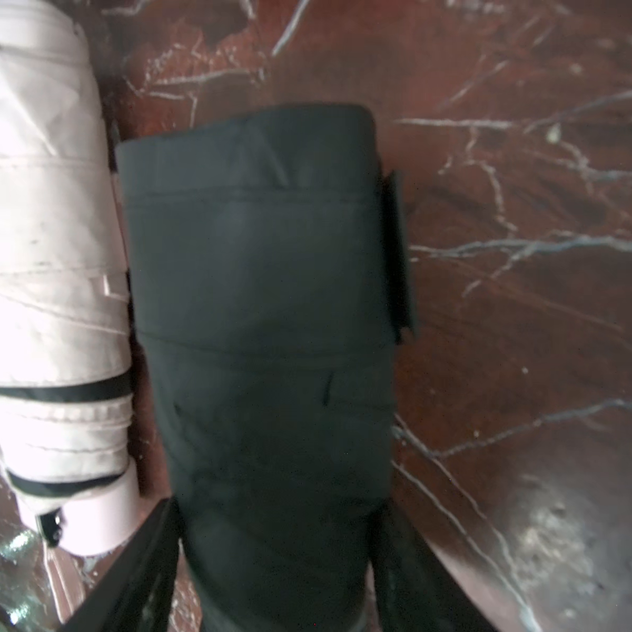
What advance is still needed to bring the fingertips level with the pink umbrella at pixel [10, 245]? Reply in plain English. Answer: Measured along the approach axis, the fingertips are short of the pink umbrella at pixel [10, 245] by 2.9cm.
From the camera's perspective on the wrist, up or down to point at the pink umbrella at pixel [10, 245]? Reply in plain English. Answer: To line up on the pink umbrella at pixel [10, 245], the camera view shows the gripper should go up.
